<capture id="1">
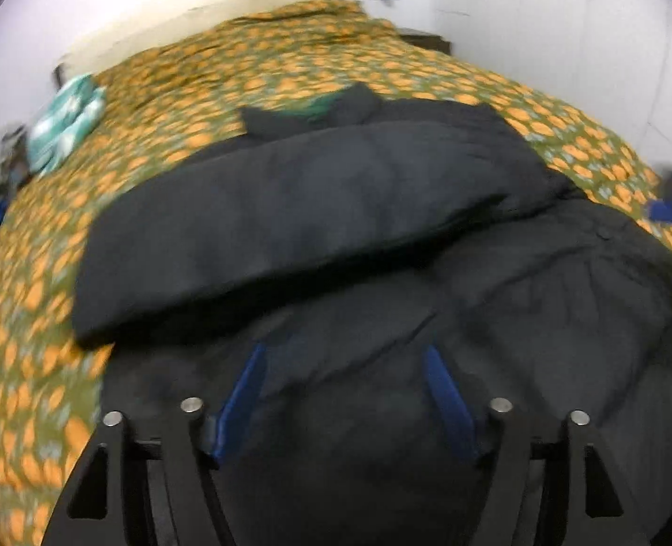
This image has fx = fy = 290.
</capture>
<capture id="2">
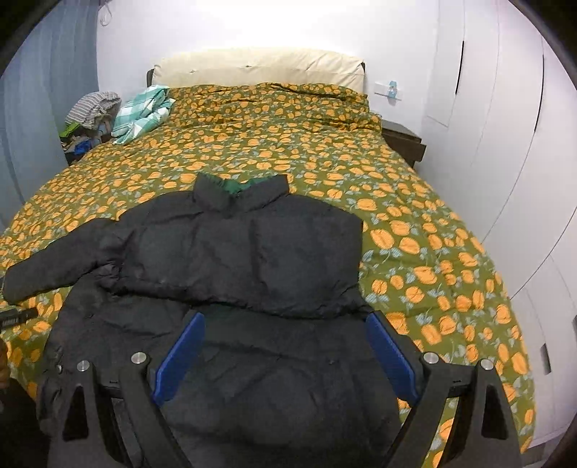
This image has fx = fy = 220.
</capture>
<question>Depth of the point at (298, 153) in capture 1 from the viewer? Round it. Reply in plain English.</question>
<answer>Somewhere near 19cm.</answer>
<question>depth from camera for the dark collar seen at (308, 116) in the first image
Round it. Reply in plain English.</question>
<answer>About 39cm.</answer>
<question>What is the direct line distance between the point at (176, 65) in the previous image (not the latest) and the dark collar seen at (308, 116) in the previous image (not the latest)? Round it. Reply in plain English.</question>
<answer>The distance is about 97cm.</answer>
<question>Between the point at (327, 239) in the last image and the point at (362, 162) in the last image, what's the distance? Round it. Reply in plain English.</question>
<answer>I get 47cm.</answer>
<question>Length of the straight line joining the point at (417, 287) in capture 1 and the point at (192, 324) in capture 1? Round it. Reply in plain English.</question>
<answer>About 17cm.</answer>
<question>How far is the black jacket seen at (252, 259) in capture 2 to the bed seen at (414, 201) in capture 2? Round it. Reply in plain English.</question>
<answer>roughly 46cm</answer>
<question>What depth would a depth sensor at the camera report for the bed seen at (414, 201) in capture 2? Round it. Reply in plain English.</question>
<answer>Roughly 51cm from the viewpoint.</answer>
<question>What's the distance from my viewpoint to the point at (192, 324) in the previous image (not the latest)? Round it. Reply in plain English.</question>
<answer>That's 19cm.</answer>
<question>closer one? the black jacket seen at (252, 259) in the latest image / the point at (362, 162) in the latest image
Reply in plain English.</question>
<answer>The black jacket seen at (252, 259) in the latest image.</answer>
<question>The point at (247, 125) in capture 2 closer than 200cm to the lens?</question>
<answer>yep</answer>
